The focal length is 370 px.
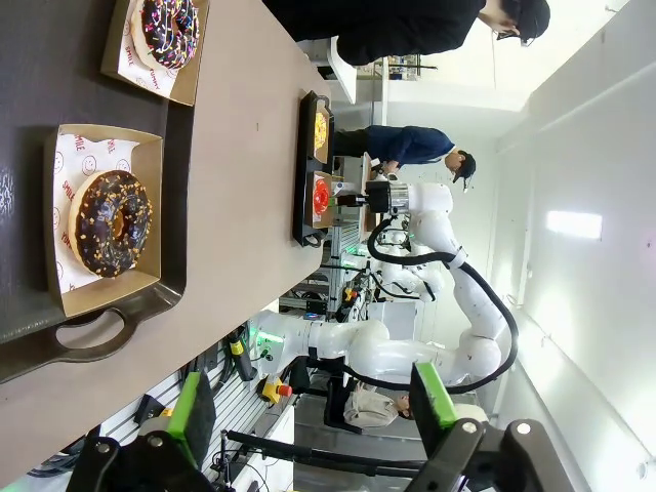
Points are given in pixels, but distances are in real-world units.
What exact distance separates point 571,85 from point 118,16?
3.588 meters

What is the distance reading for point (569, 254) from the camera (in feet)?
8.757

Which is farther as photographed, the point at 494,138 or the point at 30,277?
the point at 494,138

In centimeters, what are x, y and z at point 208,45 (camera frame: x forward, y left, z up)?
(44.8, 15.8, 29.1)

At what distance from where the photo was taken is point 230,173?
1.865 feet

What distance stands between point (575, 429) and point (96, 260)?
2.924 metres

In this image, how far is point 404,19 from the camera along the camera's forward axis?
775mm

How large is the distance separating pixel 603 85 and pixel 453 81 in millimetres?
2179

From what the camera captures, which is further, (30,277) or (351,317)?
(351,317)

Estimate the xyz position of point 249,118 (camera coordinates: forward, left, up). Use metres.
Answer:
(0.610, 0.125, 0.235)

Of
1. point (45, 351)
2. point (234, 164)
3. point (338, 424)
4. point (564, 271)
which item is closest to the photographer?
point (45, 351)

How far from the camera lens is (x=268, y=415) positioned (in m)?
1.228

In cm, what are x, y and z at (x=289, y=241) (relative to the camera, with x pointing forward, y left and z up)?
(89.4, 7.7, 2.9)

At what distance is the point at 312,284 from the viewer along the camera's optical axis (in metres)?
2.823

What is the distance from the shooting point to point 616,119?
6.121 feet

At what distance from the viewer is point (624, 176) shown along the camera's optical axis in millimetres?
1816

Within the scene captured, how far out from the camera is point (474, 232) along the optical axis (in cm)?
458.2

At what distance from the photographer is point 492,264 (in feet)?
15.136

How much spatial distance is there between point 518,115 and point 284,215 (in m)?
4.176

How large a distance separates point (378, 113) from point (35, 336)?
4386 millimetres

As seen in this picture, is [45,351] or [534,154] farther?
[534,154]

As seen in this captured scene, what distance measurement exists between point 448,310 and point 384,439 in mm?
1721

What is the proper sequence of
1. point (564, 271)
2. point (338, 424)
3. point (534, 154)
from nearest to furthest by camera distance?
point (564, 271) < point (338, 424) < point (534, 154)
